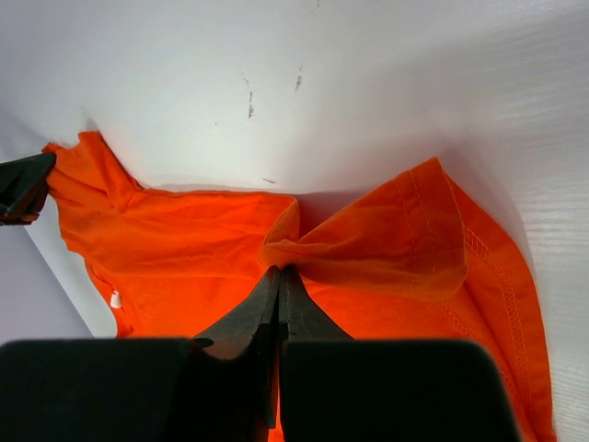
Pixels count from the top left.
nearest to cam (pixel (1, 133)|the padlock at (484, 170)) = Not visible
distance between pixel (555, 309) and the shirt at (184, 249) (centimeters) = 29.7
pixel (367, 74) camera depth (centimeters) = 19.4
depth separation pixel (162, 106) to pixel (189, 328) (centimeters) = 13.0
